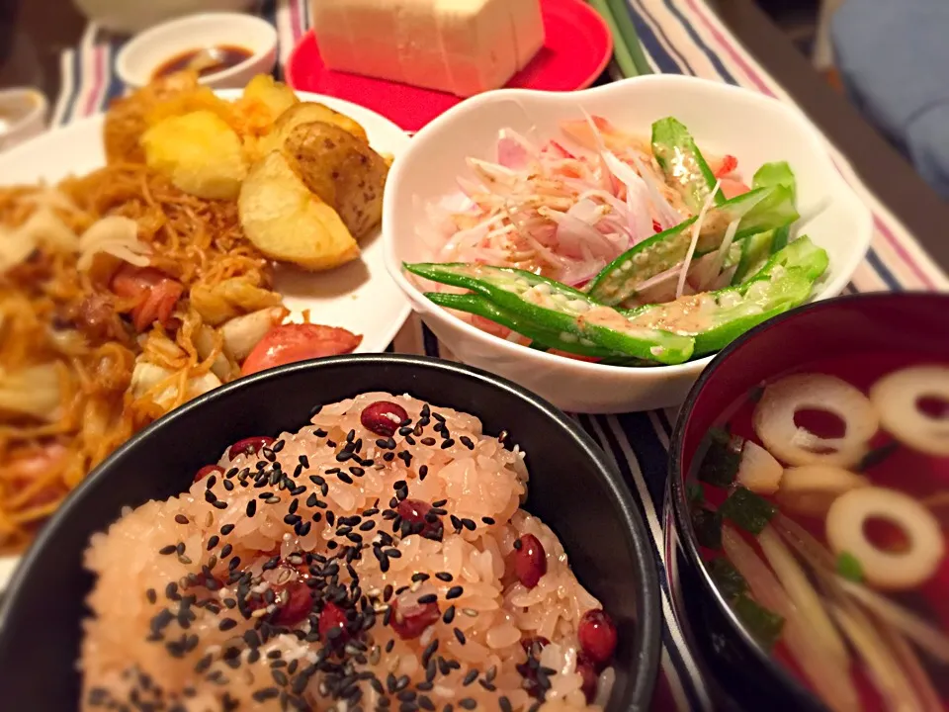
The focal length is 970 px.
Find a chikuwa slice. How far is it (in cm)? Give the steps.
Pixel: (815, 400)
Edge pixels: (754, 412), (877, 428)
Size in pixels = √((877 - 754)² + (428 - 412)²) = 124 px
True size ≈ 2.9 cm
Distance from the camera = focal length · true size / size in pixels = 970 · 2.9 / 124 = 22.7 cm
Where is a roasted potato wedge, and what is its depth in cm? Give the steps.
Pixel: (292, 218)
Edge pixels: (247, 175), (340, 264)
Size in pixels = √((340 - 247)² + (264 - 175)²) = 129 px
True size ≈ 4.2 cm
Distance from the camera = focal length · true size / size in pixels = 970 · 4.2 / 129 = 31.6 cm
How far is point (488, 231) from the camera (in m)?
0.294
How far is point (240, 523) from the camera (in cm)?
21.2
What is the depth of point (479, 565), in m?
0.209
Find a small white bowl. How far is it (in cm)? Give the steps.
Pixel: (636, 115)
Edge pixels: (387, 257), (833, 166)
Size in pixels = √((833 - 387)² + (257 - 166)²) = 455 px
True size ≈ 13.8 cm
Distance from the camera = focal length · true size / size in pixels = 970 · 13.8 / 455 = 29.4 cm
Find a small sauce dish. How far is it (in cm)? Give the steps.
Pixel: (201, 50)
Edge pixels: (116, 58), (276, 43)
Size in pixels = √((276 - 116)² + (58 - 43)²) = 161 px
True size ≈ 7.5 cm
Distance from the camera = focal length · true size / size in pixels = 970 · 7.5 / 161 = 45.2 cm
